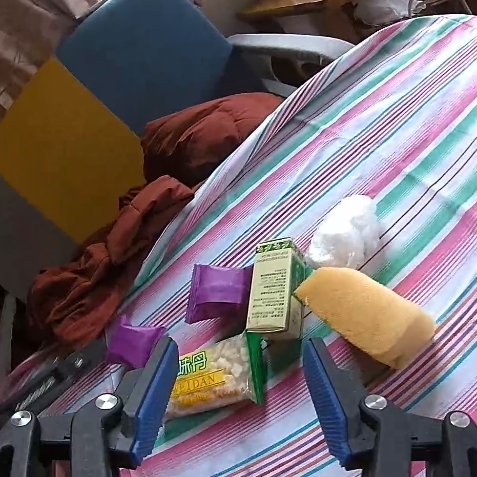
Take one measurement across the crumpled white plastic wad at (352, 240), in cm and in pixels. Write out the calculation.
Real size ≈ 4.1 cm
Endpoints: (324, 217), (369, 254)
Apparent size = √((369 - 324)² + (254 - 217)²) = 58 px
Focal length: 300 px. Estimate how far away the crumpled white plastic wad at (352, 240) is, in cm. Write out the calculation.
Depth = focal length · real size / apparent size = 300 · 4.1 / 58 = 21.2 cm
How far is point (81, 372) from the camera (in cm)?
20.0
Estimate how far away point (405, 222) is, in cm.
20.5
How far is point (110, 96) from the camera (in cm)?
67.1
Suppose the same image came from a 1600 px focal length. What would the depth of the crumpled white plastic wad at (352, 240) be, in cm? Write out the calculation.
Depth = focal length · real size / apparent size = 1600 · 4.1 / 58 = 113.1 cm
